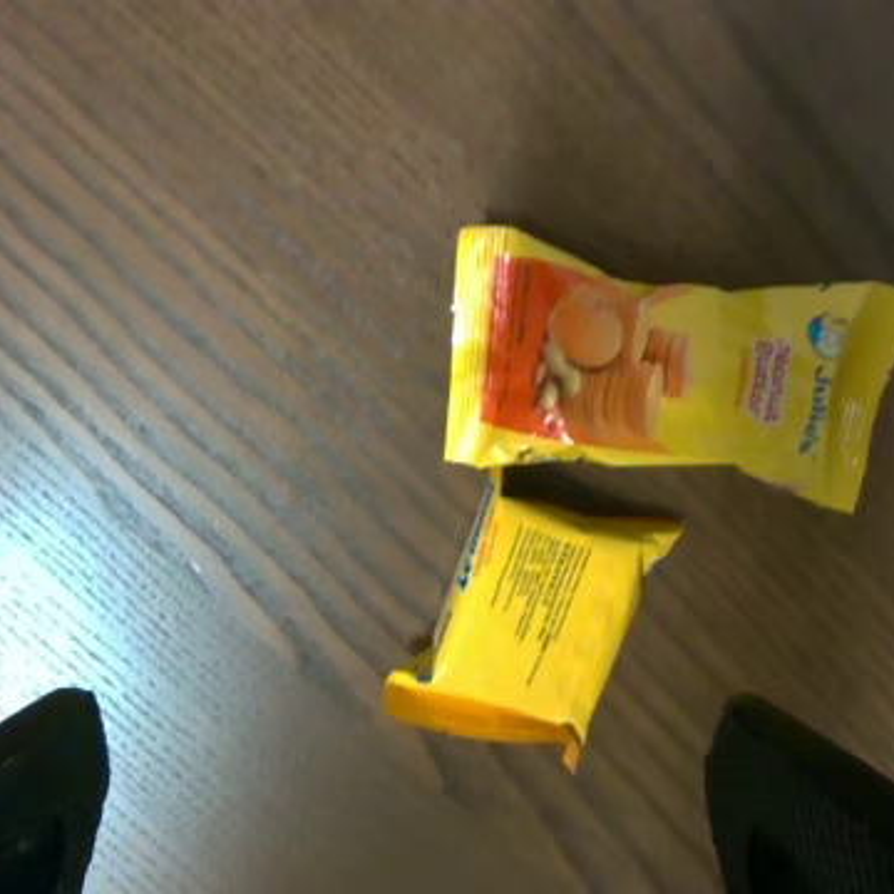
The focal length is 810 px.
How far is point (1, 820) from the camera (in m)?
0.073
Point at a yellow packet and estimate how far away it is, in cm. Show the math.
Location: (619, 373)
Endpoints: (454, 340), (876, 404)
Size in the image = sqrt((876 - 454)^2 + (404 - 340)^2) = 427 px
True size: about 11.8 cm
Depth = focal length * true size / size in the image = 810 * 11.8 / 427 = 22.4 cm
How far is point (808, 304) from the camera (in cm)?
22.0
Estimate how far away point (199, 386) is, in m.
0.234
